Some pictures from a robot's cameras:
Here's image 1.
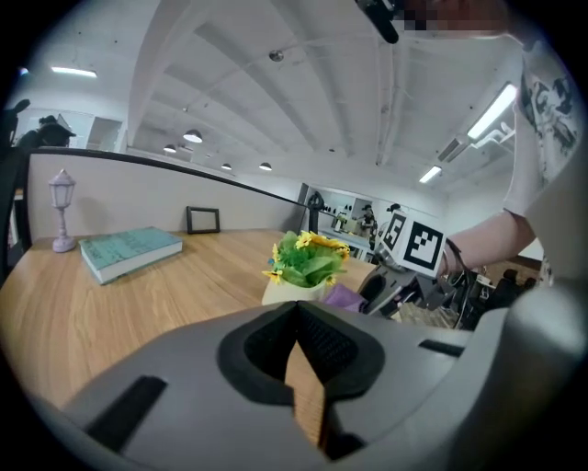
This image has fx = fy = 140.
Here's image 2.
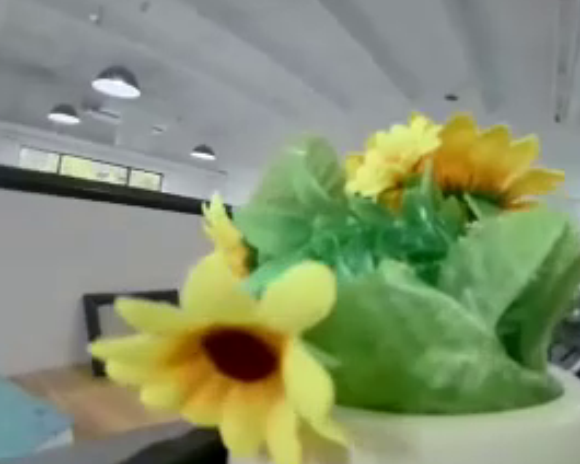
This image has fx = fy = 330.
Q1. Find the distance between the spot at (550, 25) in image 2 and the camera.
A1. ~241.2 cm

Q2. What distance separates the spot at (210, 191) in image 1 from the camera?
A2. ~54.8 cm

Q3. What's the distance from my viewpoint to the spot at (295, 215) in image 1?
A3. ~135.3 cm

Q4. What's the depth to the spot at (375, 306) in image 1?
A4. ~16.5 cm

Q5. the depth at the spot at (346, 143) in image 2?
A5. ~621.6 cm

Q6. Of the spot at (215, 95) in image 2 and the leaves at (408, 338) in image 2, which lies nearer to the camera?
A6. The leaves at (408, 338) in image 2

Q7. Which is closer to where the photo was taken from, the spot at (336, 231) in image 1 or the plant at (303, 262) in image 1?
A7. The plant at (303, 262) in image 1

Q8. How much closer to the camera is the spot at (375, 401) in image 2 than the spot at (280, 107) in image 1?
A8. 288.0 cm

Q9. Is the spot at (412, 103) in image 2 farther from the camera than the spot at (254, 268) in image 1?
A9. Yep

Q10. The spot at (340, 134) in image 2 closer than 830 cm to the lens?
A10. Yep

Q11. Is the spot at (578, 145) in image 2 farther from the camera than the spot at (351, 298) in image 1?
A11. Yep

